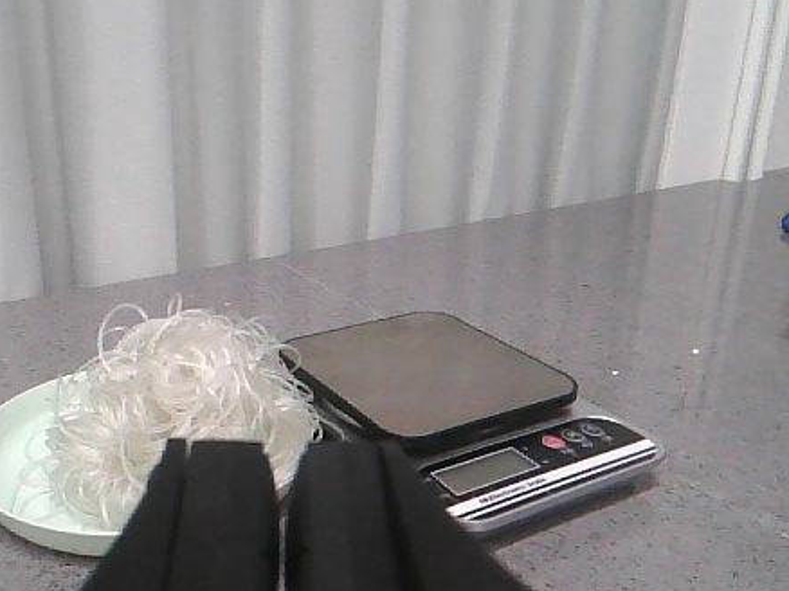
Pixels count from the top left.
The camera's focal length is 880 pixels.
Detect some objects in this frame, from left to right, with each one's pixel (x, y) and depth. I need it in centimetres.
white stringy noodle bundle: [190, 373]; 42.3 cm
digital kitchen scale: [499, 433]; 47.4 cm

